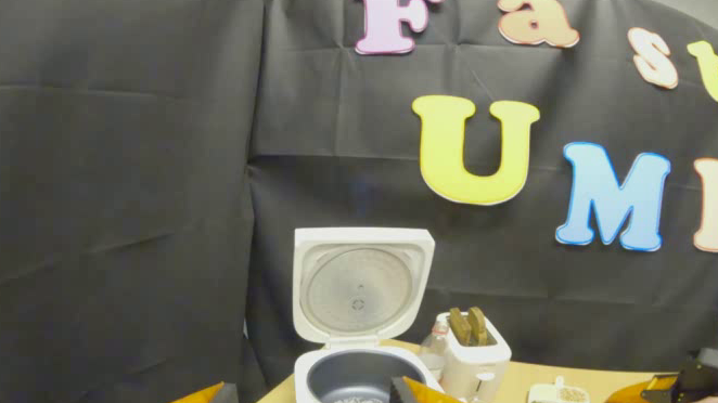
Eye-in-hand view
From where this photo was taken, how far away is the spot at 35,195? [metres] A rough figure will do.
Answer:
Around 0.48m.
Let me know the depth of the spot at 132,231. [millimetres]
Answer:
Its depth is about 731mm.
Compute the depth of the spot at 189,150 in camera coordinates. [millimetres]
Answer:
About 912mm from the camera.
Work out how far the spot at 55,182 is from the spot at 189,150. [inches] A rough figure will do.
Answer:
roughly 17in
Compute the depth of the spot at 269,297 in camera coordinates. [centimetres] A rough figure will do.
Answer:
It's roughly 115cm from the lens.
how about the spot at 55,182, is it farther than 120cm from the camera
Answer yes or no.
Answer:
No.
